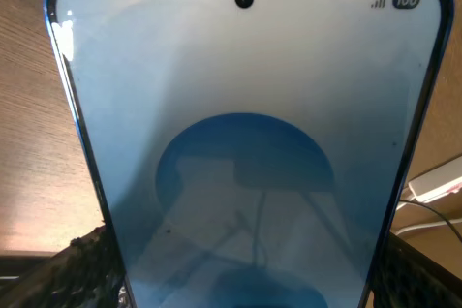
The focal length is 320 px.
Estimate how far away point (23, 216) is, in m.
0.28
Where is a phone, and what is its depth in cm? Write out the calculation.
Pixel: (252, 105)
Endpoints: (79, 136), (418, 136)
Apparent size = 418 - 79 = 339 px
Physical size ~ 7.5 cm
Depth = focal length * physical size / apparent size = 320 * 7.5 / 339 = 7.1 cm
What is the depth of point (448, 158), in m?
0.41
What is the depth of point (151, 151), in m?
0.07
